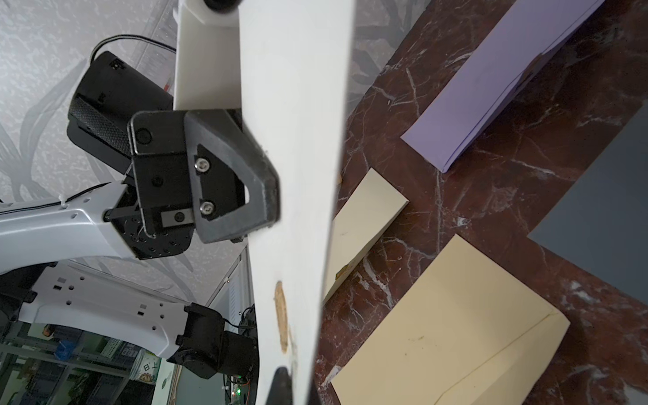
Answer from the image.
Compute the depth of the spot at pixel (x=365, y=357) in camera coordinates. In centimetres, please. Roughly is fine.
Around 35 centimetres.
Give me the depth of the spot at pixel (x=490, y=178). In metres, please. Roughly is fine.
About 0.33 metres.
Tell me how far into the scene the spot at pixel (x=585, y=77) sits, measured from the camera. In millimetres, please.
It's 305 millimetres away.
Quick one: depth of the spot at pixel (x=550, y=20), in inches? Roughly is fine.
Estimated at 14 inches.
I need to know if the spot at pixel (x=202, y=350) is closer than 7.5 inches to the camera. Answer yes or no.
No.
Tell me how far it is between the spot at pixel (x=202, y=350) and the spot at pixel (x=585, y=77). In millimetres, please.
547 millimetres
